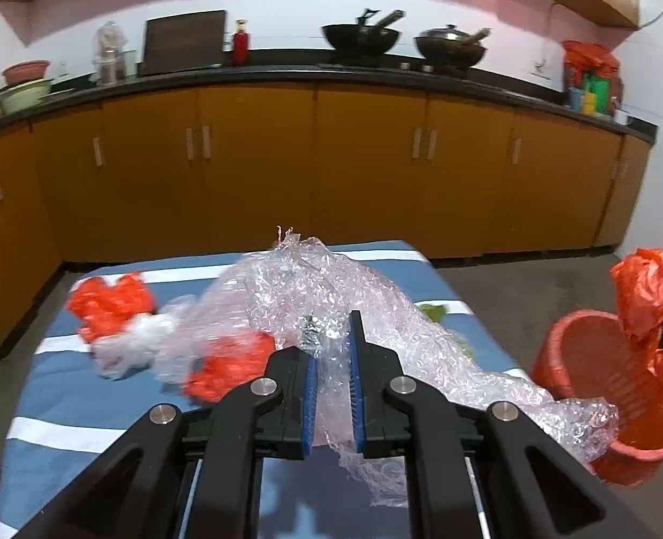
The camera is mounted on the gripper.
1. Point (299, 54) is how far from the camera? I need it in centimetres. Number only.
125
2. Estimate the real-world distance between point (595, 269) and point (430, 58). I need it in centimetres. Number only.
135
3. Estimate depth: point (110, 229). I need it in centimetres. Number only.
105
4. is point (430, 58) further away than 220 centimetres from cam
Nope
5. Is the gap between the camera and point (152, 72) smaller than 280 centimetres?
Yep
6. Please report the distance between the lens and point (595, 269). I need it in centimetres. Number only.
134
